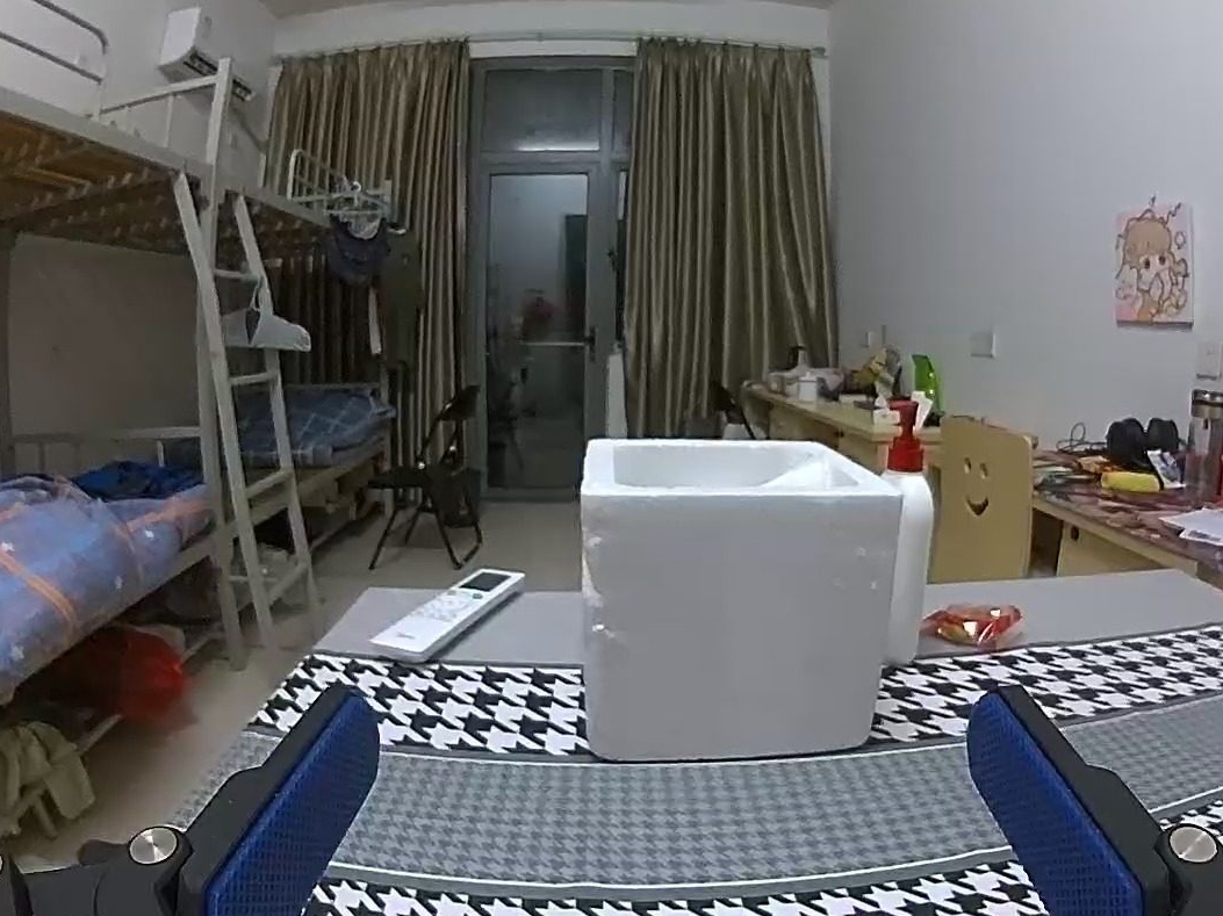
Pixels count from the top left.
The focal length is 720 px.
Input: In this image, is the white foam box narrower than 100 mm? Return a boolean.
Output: false
